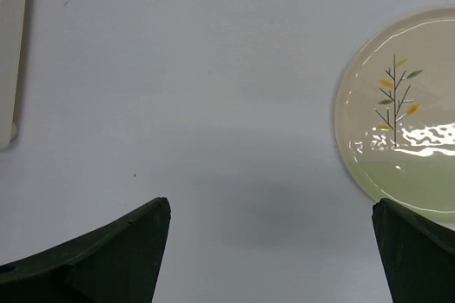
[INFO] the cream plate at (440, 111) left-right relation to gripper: Right
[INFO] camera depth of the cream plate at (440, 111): 0.33 metres
